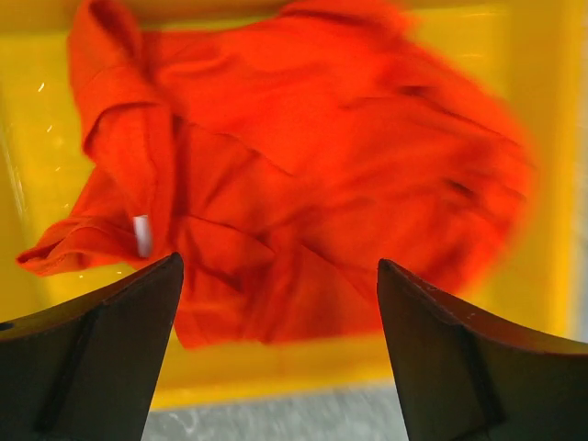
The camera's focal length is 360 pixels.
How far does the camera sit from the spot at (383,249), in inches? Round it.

9 inches

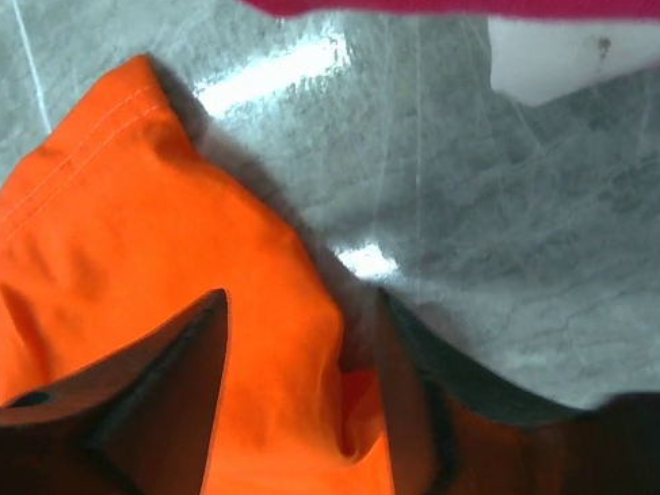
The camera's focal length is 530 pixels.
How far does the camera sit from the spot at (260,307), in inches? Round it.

7 inches

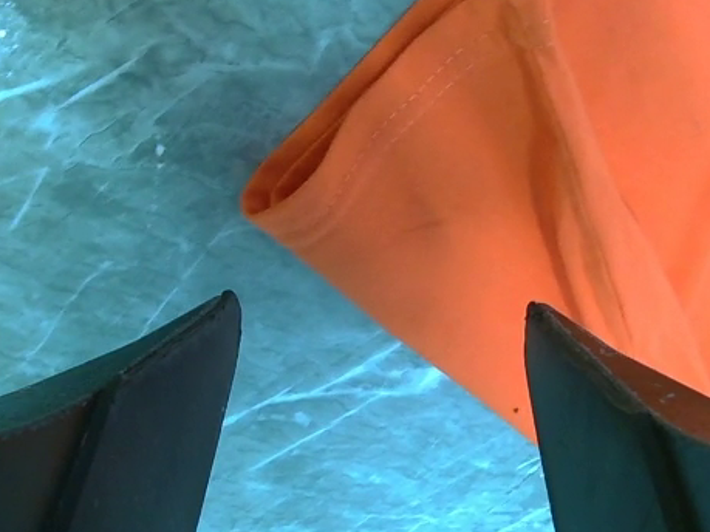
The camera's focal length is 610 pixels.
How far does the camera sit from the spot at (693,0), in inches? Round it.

7 inches

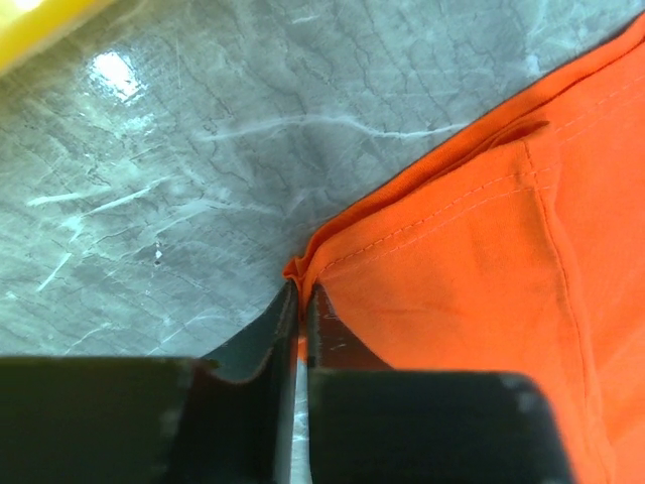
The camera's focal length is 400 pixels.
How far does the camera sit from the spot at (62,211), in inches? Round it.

5 inches

